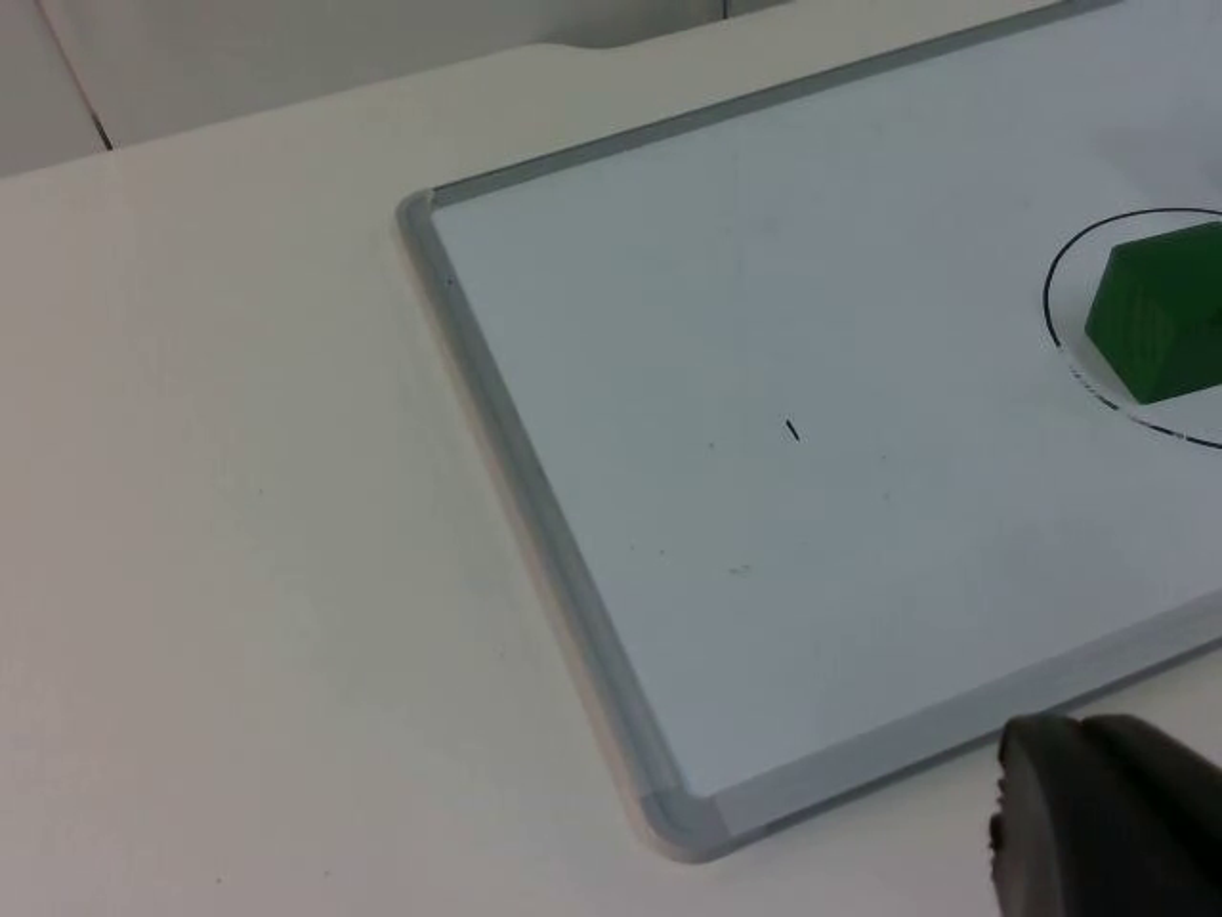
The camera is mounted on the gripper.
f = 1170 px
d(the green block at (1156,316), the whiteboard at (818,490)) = 15 cm
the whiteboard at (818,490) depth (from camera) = 48 cm
